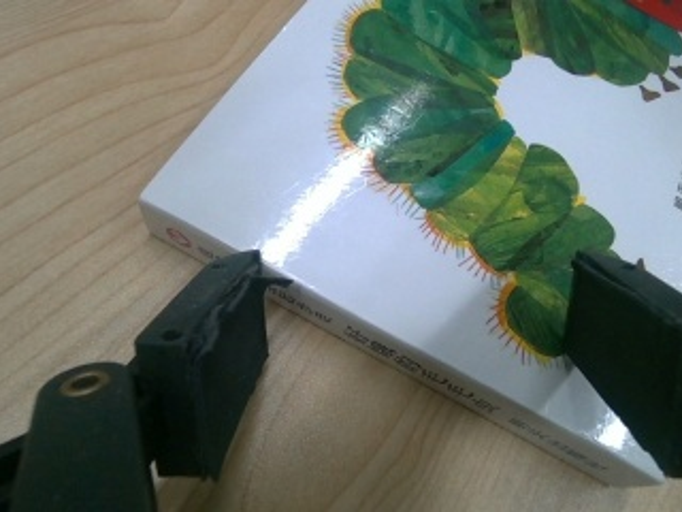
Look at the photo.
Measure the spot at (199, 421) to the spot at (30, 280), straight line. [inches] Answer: 2.7 inches
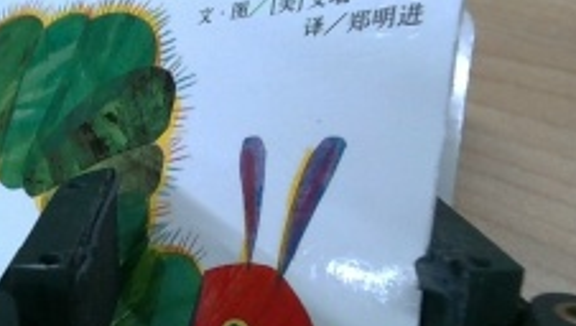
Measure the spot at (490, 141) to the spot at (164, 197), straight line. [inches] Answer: 3.6 inches
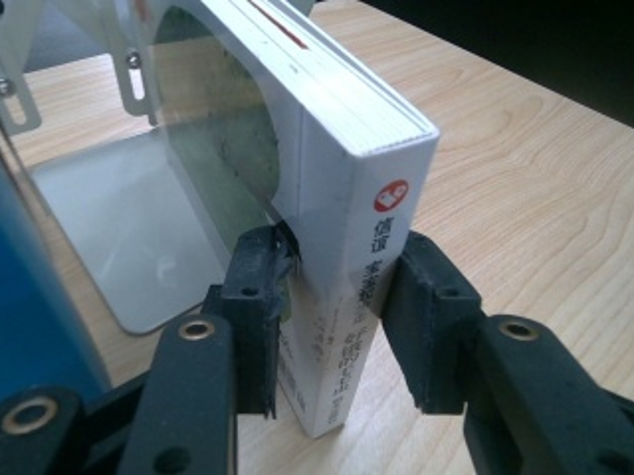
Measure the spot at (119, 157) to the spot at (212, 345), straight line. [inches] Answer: 8.7 inches
